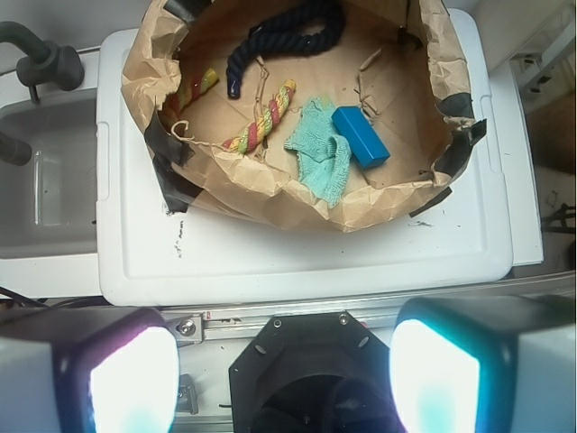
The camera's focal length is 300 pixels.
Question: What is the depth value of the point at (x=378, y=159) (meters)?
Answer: around 0.267 m

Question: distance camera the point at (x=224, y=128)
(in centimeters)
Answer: around 30.4 cm

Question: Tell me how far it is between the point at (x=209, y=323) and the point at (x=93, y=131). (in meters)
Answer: around 0.234 m

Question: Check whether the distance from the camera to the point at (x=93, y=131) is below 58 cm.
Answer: yes

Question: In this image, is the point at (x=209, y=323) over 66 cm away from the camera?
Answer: no

